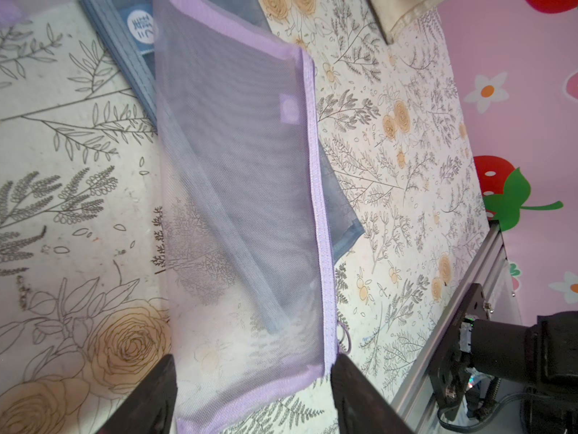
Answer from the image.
point (387, 299) compared to the round white label near (141, 24), nearer: The round white label near (141, 24).
sensor-to-point (455, 241) distance: 387mm.
direct distance the round white label near (141, 24)–point (67, 317): 144mm.
depth separation the blue-grey pouch near (123, 56) to point (478, 154): 400mm.
3D dist point (455, 241) to point (387, 299): 198mm.
viewer distance to point (67, 317): 93mm.
point (478, 15) distance from viewpoint: 454mm.
point (478, 15) distance from the blue-grey pouch near (123, 56): 566mm.
